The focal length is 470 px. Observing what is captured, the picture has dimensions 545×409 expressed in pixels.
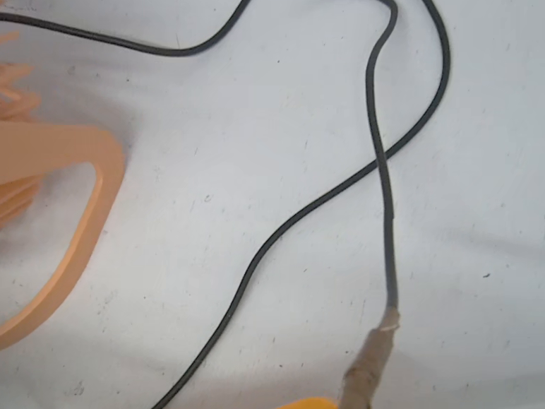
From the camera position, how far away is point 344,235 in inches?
7.91

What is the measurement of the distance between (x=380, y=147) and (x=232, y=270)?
0.08 m

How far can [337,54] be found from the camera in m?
0.23

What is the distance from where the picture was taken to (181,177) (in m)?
0.22

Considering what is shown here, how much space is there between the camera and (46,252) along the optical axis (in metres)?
0.21

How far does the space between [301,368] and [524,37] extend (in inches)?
6.23

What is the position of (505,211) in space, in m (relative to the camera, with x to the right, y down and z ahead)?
(0.088, 0.005, 0.199)

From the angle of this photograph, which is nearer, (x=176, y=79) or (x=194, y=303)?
(x=194, y=303)

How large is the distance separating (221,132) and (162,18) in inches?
2.64

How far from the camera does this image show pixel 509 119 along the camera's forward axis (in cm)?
21.4

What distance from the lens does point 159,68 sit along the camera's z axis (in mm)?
240

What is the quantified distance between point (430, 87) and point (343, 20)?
0.164ft

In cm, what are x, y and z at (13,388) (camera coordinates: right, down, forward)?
(-11.5, 7.6, 18.7)

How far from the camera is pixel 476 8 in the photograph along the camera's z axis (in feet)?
0.77

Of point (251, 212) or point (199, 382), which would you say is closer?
point (199, 382)

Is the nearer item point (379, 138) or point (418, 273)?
point (418, 273)

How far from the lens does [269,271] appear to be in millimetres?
198
